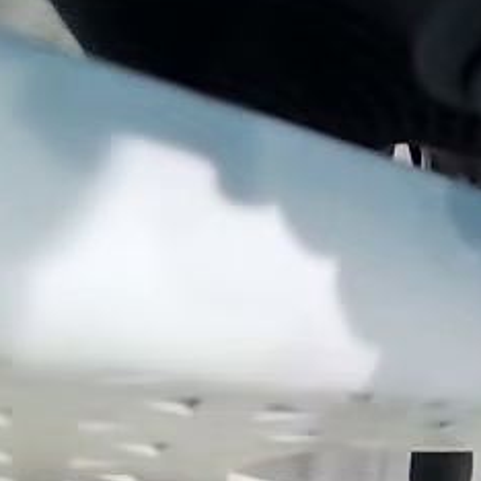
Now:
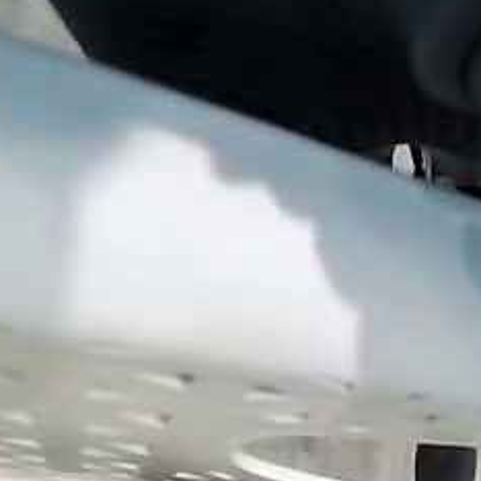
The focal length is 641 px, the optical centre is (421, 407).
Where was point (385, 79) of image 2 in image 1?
on the gripper
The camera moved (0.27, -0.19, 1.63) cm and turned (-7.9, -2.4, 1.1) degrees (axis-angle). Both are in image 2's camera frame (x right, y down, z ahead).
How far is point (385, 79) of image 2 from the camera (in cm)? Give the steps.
Match in image 1: it moves with the camera, so can't triangulate
Estimated depth: about 7.8 cm
